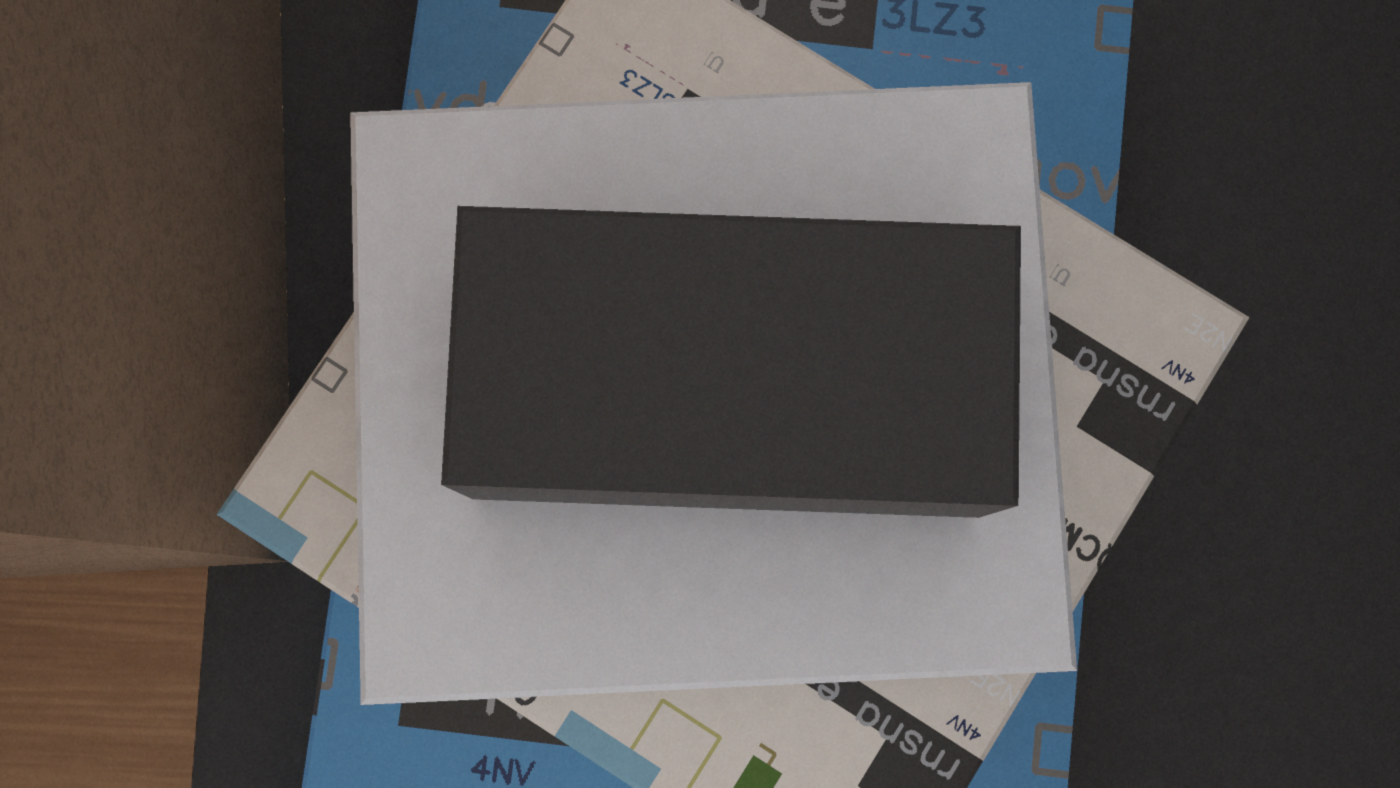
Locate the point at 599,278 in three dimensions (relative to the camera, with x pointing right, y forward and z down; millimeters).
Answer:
(-11, 169, -13)

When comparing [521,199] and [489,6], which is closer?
[521,199]

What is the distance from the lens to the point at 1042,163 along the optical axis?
0.289m

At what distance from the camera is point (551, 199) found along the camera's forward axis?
7.74 inches

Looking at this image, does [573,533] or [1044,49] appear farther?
[1044,49]

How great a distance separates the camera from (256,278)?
28.7 centimetres

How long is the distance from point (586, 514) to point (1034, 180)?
0.232 feet

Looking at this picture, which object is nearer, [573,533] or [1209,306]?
[573,533]

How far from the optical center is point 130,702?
298 mm

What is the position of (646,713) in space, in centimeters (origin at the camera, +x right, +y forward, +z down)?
(-0.7, 21.7, 4.5)

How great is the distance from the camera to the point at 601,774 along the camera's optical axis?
0.274 meters

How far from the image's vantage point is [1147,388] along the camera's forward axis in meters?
0.223

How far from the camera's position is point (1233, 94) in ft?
1.032

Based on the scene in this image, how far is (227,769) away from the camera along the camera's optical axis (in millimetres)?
296

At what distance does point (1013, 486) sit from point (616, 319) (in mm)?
47

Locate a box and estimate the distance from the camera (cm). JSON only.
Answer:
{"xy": [734, 362], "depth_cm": 16.8}

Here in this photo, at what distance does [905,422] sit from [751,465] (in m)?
0.017

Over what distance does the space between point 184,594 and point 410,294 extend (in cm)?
13.3
